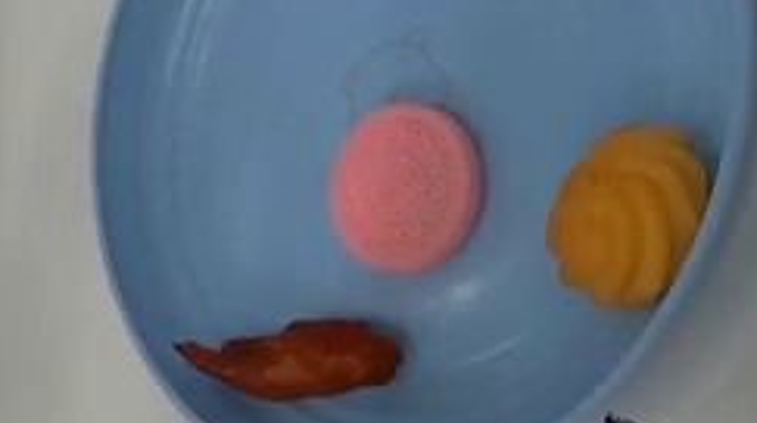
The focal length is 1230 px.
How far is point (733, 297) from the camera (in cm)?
26.7
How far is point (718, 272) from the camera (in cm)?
26.9
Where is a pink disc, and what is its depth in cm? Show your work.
Position in the image: (409, 166)
Edge pixels: (406, 104), (406, 272)
Apparent size = 272 - 104 = 168 px
True size ~ 4.3 cm
Depth = focal length * true size / apparent size = 1230 * 4.3 / 168 = 31.5 cm
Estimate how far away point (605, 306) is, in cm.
27.2
